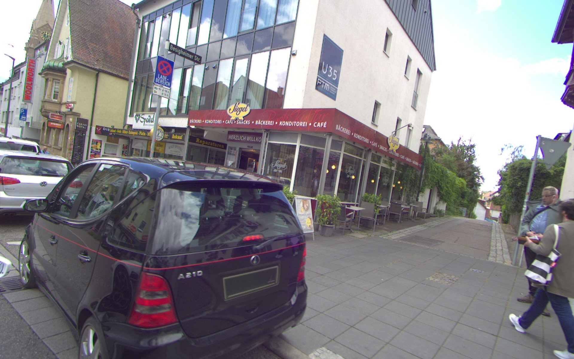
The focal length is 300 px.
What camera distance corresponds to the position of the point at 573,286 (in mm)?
3010

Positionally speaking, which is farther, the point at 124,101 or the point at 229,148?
the point at 124,101

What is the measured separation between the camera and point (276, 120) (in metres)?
10.3

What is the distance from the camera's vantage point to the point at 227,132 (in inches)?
532

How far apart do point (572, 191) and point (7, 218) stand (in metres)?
16.8

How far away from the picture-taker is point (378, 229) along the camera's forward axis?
1078 centimetres

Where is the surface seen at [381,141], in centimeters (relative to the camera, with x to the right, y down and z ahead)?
(368, -175, 1161)

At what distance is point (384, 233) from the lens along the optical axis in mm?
10349

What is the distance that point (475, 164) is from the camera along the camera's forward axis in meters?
42.2

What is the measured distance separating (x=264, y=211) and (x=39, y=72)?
35.4 m

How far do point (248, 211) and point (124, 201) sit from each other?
1.18 meters

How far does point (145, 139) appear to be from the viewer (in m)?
19.5

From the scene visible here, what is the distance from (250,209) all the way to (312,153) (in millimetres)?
10442

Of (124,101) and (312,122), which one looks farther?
(124,101)

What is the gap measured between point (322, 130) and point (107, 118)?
19430 millimetres

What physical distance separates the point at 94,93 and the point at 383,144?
20277 mm

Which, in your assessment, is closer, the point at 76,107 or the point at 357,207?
the point at 357,207

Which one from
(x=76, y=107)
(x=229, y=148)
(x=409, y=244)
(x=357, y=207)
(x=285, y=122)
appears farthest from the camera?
(x=76, y=107)

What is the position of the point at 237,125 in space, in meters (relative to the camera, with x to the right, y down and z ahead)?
(-1.99, -2.36, 11.64)

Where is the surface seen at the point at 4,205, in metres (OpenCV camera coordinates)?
(-5.30, 0.31, 5.51)

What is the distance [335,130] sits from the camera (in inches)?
352

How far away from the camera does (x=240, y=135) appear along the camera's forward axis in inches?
502

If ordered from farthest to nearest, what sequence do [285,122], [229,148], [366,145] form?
[229,148] → [366,145] → [285,122]
